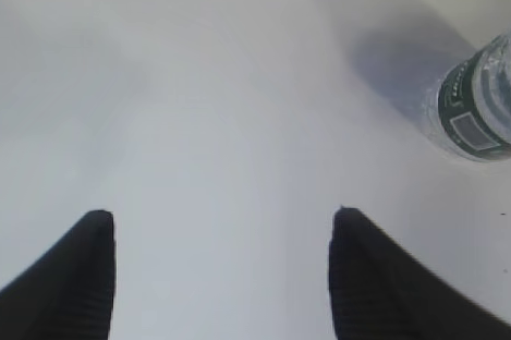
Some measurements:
Does aligning the hand with the bottle involve moving right?
(A) No
(B) Yes
-> B
Need depth of the bottle from the camera.
(A) 8.2 centimetres
(B) 23.8 centimetres
(C) 40.4 centimetres
(D) 14.0 centimetres
-> B
